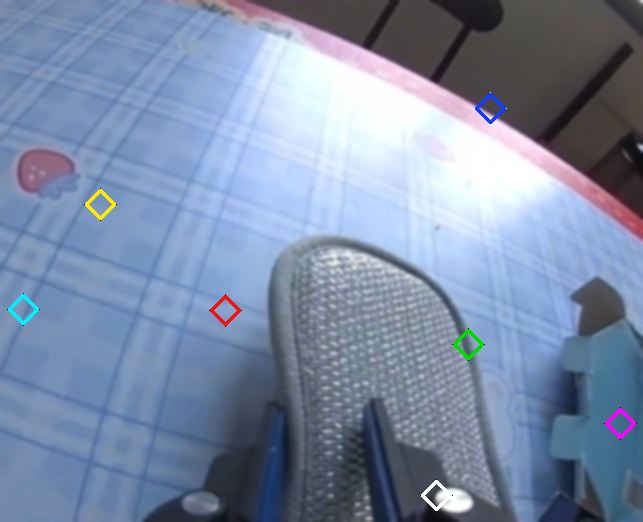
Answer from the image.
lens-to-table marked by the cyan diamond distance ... 126 mm
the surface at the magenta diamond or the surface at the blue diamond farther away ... the surface at the blue diamond
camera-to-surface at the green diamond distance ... 166 mm
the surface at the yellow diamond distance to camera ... 161 mm
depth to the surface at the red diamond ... 159 mm
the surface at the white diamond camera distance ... 75 mm
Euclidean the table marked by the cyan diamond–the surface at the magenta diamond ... 251 mm
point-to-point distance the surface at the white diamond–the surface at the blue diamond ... 1363 mm
